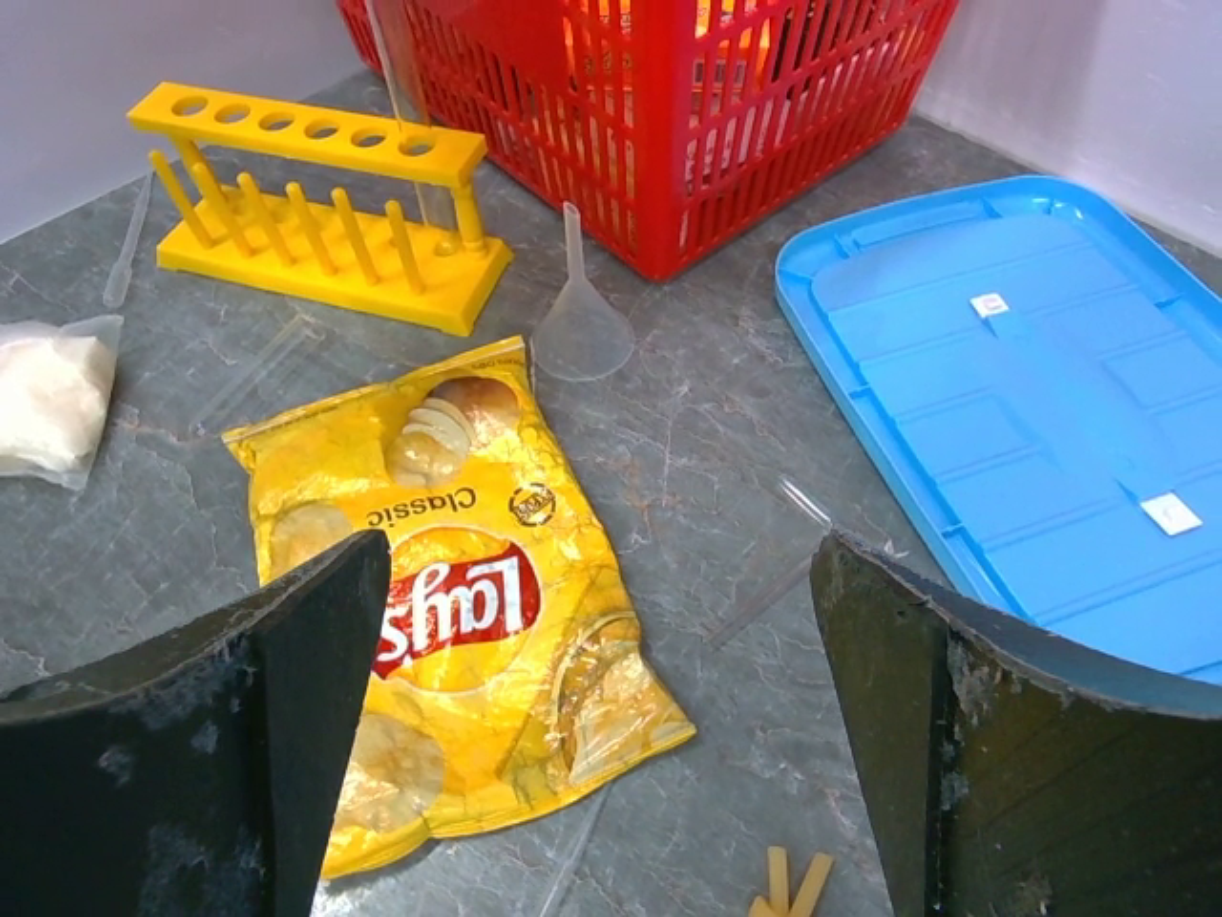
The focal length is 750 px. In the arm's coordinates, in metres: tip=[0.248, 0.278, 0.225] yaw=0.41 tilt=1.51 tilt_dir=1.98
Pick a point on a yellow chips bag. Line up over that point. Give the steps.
Yellow chips bag: pixel (516, 696)
Where the gripper would land: (620, 788)
Error right in the picture ≈ -0.045 m
Error up in the picture ≈ 0.038 m
Picture right, in the arm's axes = (cos(yaw), sin(yaw)) = (cos(0.41), sin(0.41)) = (0.917, 0.399)
Picture up, in the arm's axes = (-sin(yaw), cos(yaw)) = (-0.399, 0.917)
Move = error right × picture right + error up × picture up = -0.045 × (0.917, 0.399) + 0.038 × (-0.399, 0.917) = (-0.056, 0.017) m
Target = tip + move = (0.248, 0.278) + (-0.056, 0.017) = (0.192, 0.295) m
Length of the move = √((-0.056)² + 0.017²) = 0.059 m
Lined up to begin with (within 0.02 m)? 0.059 ≥ 0.02, so no
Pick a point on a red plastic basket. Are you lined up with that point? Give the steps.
Red plastic basket: pixel (673, 115)
Where the gripper would land: (620, 788)
Error right in the picture ≈ 0.036 m
Error up in the picture ≈ 0.276 m
Picture right, in the arm's axes = (cos(yaw), sin(yaw)) = (cos(0.41), sin(0.41)) = (0.917, 0.399)
Picture up, in the arm's axes = (-sin(yaw), cos(yaw)) = (-0.399, 0.917)
Move = error right × picture right + error up × picture up = 0.036 × (0.917, 0.399) + 0.276 × (-0.399, 0.917) = (-0.077, 0.267) m
Target = tip + move = (0.248, 0.278) + (-0.077, 0.267) = (0.171, 0.545) m
Length of the move = √((-0.077)² + 0.267²) = 0.278 m
Lined up (within 0.02 m)? 0.278 ≥ 0.02, so no
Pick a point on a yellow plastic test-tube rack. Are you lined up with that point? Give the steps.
Yellow plastic test-tube rack: pixel (388, 266)
Where the gripper would land: (620, 788)
Error right in the picture ≈ -0.142 m
Error up in the picture ≈ 0.316 m
Picture right, in the arm's axes = (cos(yaw), sin(yaw)) = (cos(0.41), sin(0.41)) = (0.917, 0.399)
Picture up, in the arm's axes = (-sin(yaw), cos(yaw)) = (-0.399, 0.917)
Move = error right × picture right + error up × picture up = -0.142 × (0.917, 0.399) + 0.316 × (-0.399, 0.917) = (-0.256, 0.233) m
Target = tip + move = (0.248, 0.278) + (-0.256, 0.233) = (-0.008, 0.511) m
Length of the move = √((-0.256)² + 0.233²) = 0.346 m
Lined up (within 0.02 m)? 0.346 ≥ 0.02, so no
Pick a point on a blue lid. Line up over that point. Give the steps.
Blue lid: pixel (1012, 344)
Where the gripper would land: (620, 788)
Error right in the picture ≈ 0.239 m
Error up in the picture ≈ 0.235 m
Picture right, in the arm's axes = (cos(yaw), sin(yaw)) = (cos(0.41), sin(0.41)) = (0.917, 0.399)
Picture up, in the arm's axes = (-sin(yaw), cos(yaw)) = (-0.399, 0.917)
Move = error right × picture right + error up × picture up = 0.239 × (0.917, 0.399) + 0.235 × (-0.399, 0.917) = (0.125, 0.311) m
Target = tip + move = (0.248, 0.278) + (0.125, 0.311) = (0.373, 0.589) m
Length of the move = √(0.125² + 0.311²) = 0.335 m
Lined up to begin with (within 0.02 m)? 0.335 ≥ 0.02, so no
